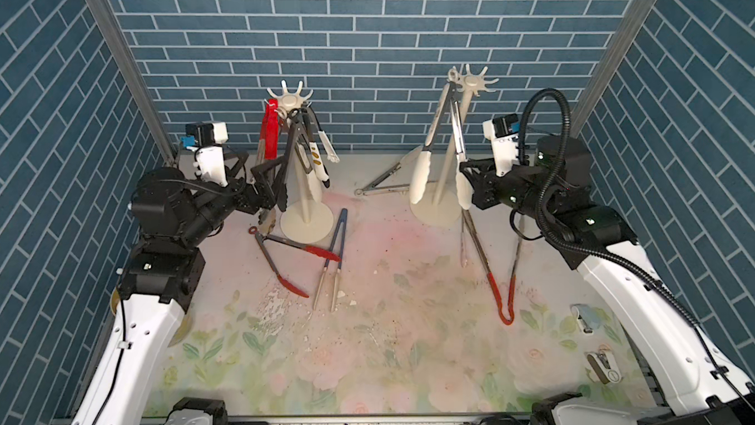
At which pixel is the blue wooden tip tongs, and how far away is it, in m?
(343, 212), 1.081 m
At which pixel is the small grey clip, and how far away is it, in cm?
(599, 367), 82.2 cm
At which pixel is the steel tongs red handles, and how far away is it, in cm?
(508, 319), 90.2 cm
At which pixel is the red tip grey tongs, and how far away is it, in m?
(322, 253), 0.999 m
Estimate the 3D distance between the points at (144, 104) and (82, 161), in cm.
29.9
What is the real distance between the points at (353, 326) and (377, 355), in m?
0.078
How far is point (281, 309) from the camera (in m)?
0.920
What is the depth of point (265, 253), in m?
1.009
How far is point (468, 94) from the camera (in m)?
0.813
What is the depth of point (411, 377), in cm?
83.4
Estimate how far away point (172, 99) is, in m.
1.120
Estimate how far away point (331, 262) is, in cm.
99.4
